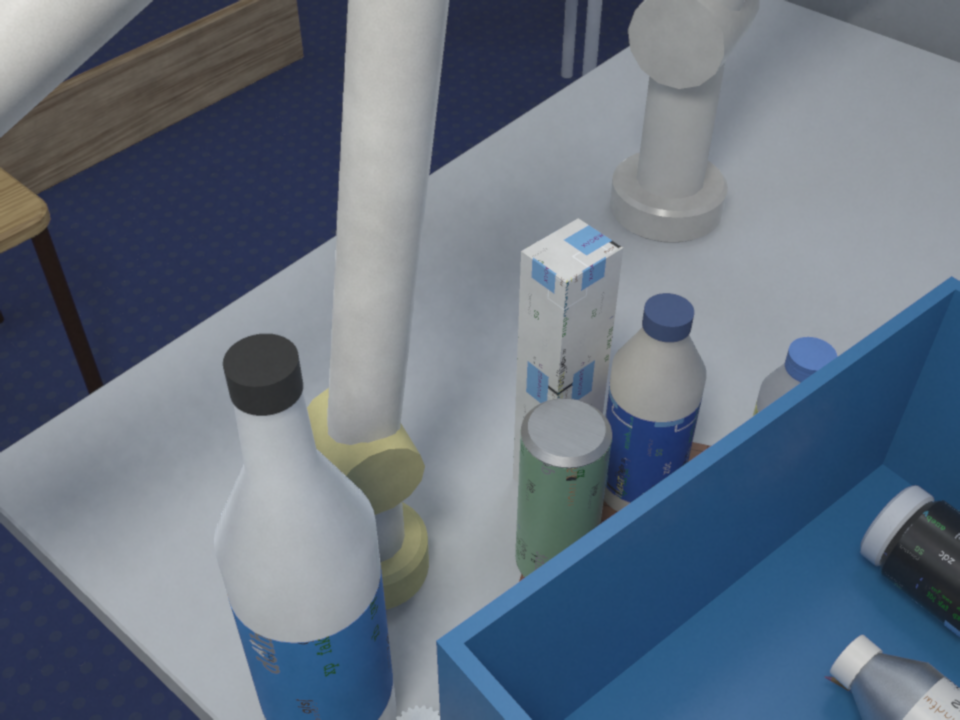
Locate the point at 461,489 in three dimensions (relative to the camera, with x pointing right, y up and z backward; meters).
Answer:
(-0.013, -0.091, -0.762)

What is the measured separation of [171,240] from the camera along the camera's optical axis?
226.3 cm

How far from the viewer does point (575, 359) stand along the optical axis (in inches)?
25.87

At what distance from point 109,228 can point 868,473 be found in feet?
6.211

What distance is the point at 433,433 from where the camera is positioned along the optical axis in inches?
31.47

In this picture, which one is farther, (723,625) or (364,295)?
(723,625)

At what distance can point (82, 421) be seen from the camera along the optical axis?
31.77 inches

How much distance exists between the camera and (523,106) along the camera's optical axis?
8.628ft

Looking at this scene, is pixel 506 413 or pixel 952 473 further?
pixel 506 413

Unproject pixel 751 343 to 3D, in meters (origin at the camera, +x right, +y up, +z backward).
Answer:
(0.218, 0.013, -0.867)

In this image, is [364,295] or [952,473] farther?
[952,473]

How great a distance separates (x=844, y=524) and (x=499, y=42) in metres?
2.324

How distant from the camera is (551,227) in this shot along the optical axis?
3.190 feet

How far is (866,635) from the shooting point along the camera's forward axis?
2.222 ft

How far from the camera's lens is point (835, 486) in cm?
72.9

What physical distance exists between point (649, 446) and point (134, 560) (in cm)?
34.9

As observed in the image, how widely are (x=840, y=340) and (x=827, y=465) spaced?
209 millimetres
